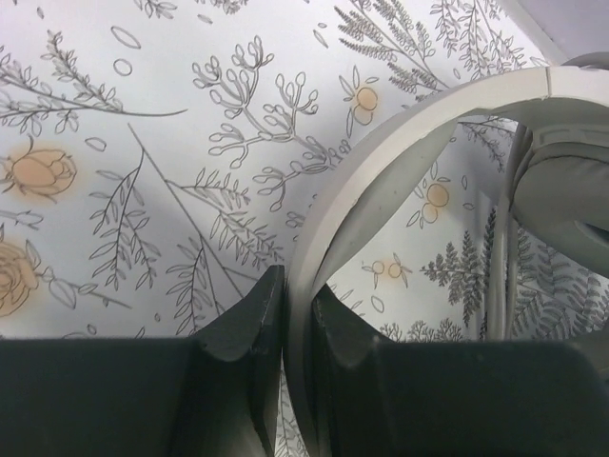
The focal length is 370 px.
More than 0.33 m between the camera and the surface at (461, 26)? -> no
More than 0.04 m between the camera and the surface at (320, 324)? -> yes
More than 0.23 m between the camera and the surface at (287, 40)? -> no
More than 0.08 m between the camera and the surface at (177, 64)? -> yes
